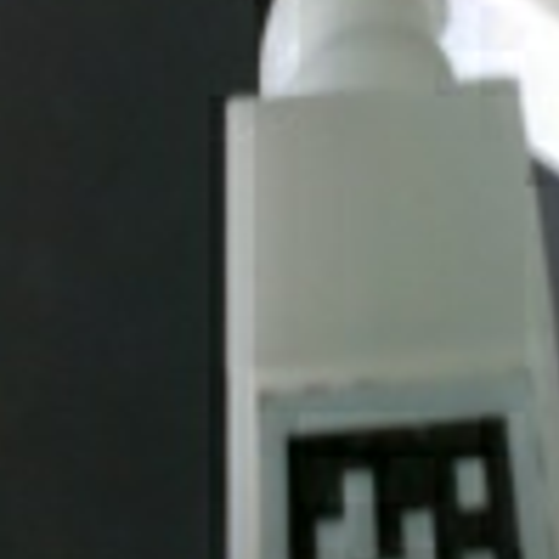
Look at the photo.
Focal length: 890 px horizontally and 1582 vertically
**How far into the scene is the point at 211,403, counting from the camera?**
14.6 inches.

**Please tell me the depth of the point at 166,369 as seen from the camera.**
14.5 inches.

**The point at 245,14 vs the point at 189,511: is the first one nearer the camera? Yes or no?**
Yes.

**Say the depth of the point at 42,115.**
12.8 inches.

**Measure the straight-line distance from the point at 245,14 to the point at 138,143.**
2.1 inches.

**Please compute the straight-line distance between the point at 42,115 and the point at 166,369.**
3.1 inches.

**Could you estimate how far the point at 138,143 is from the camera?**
12.7 inches.

